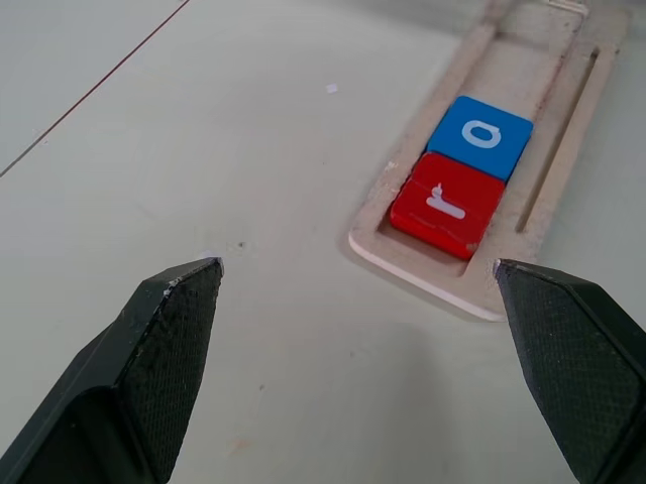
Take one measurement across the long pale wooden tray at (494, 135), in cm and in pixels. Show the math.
Real size ≈ 6.1 cm
Edge pixels: (428, 101), (568, 174)
Size in the image = √((568 - 428)² + (174 - 101)²) = 158 px
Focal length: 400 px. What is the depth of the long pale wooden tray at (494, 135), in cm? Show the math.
Depth = focal length × real size / size in the image = 400 × 6.1 / 158 = 15.4 cm
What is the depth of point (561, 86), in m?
0.160
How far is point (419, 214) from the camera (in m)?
0.135
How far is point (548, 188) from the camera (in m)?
0.140
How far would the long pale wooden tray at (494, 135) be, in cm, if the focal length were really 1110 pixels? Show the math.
Depth = focal length × real size / size in the image = 1110 × 6.1 / 158 = 42.9 cm
